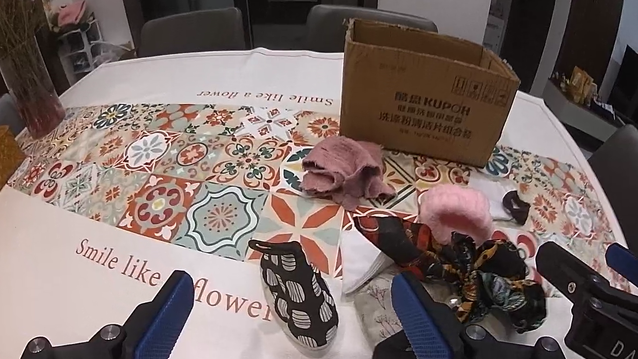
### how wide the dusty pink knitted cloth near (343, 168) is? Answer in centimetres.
Approximately 10 centimetres.

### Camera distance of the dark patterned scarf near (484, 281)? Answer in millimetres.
Looks like 208 millimetres.

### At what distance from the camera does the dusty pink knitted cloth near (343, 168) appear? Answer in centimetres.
I'd estimate 33 centimetres.

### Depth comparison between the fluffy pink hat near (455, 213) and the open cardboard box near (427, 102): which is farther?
The open cardboard box is deeper.

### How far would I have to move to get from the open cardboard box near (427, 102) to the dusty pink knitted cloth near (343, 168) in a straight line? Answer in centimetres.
That's roughly 14 centimetres.

